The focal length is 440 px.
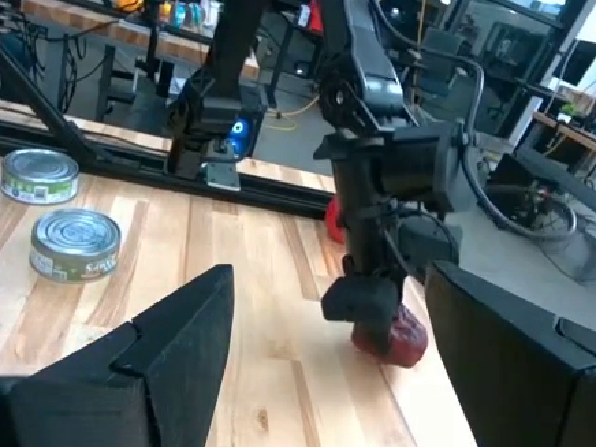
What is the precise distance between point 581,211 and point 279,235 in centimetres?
358.3

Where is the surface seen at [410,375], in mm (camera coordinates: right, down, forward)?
(123, 165, 489)

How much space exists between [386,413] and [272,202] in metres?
0.365

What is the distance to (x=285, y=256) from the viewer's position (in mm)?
604

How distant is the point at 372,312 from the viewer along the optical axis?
15.24 inches

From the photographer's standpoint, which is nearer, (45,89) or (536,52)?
(45,89)

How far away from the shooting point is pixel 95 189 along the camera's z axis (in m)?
0.595

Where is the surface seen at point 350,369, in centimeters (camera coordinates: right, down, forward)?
(5.5, 15.2, 46.7)

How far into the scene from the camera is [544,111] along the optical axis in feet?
11.590

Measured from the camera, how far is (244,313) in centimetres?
48.5

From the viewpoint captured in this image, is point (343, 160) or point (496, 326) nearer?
point (496, 326)

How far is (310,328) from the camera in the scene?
0.501 metres

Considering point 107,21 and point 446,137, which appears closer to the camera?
point 446,137

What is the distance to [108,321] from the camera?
0.417 m

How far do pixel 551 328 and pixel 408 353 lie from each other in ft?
1.402

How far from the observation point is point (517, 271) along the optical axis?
112.01 inches

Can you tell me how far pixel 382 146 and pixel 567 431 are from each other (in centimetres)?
34.1
